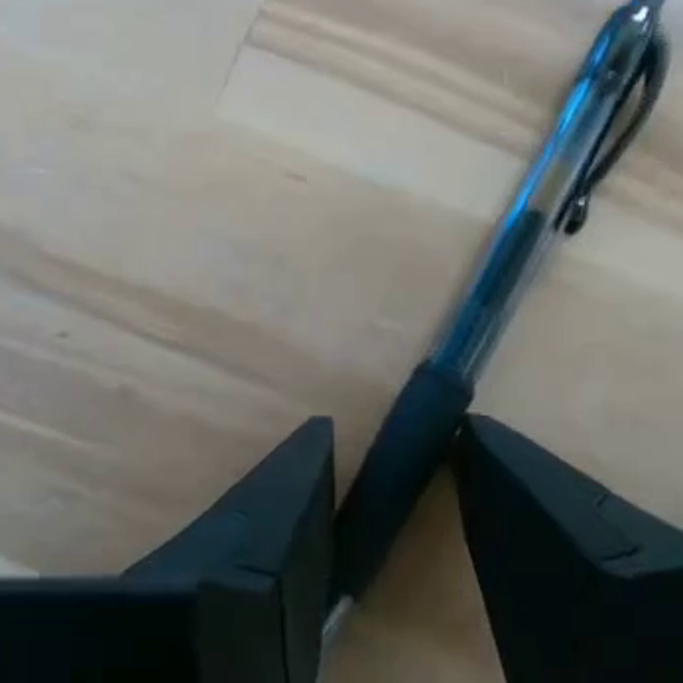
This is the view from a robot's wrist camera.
Could you work out the full three-part move from my fingertips to the blue pen at (542, 223)? 22 millimetres to the right, 36 millimetres up and 7 millimetres forward
